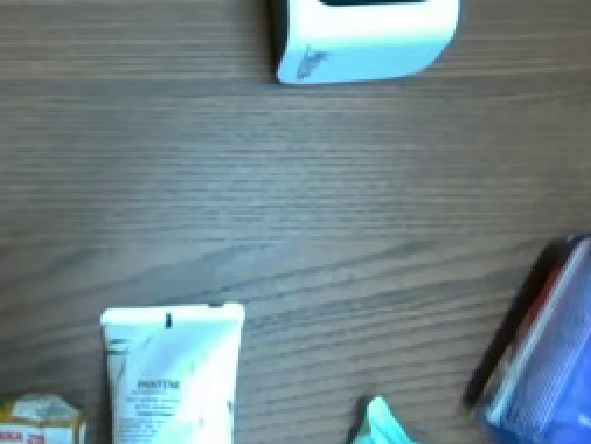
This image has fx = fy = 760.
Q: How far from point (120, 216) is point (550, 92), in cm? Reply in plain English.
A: The vector from point (550, 92) to point (120, 216) has a length of 26.6 centimetres.
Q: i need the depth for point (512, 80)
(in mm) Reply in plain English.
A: Point (512, 80) has a depth from the camera of 464 millimetres.
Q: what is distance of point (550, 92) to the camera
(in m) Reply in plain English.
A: From the viewpoint of this photo, point (550, 92) is 0.469 metres away.
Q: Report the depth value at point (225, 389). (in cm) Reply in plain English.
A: Point (225, 389) lies at roughly 37.5 centimetres from the camera.
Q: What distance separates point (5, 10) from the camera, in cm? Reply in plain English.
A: The z-distance from the camera to point (5, 10) is 40.0 centimetres.
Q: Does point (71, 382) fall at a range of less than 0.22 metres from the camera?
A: no
